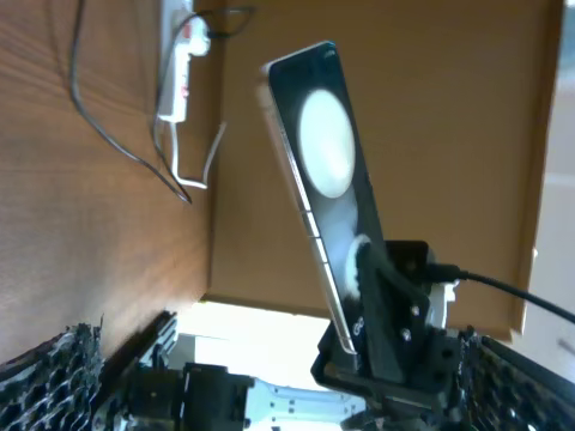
What's the camera depth reading for the spot at pixel column 5, row 80 (inches)? A rough figure will do. Format: JSON
Answer: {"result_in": 11}
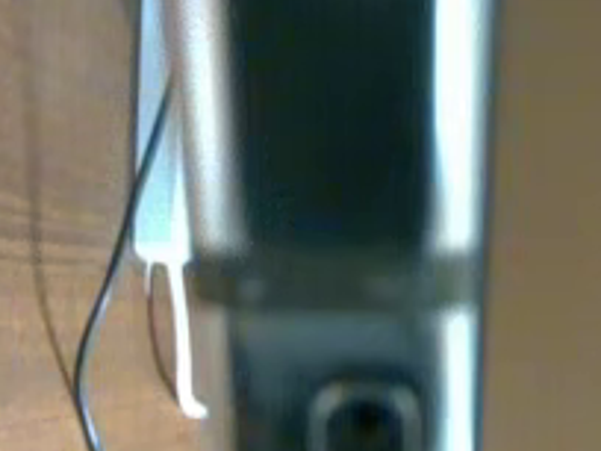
What's the camera depth reading for the spot at pixel column 107, row 54 (inches)? A rough figure will do. Format: JSON
Answer: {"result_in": 20}
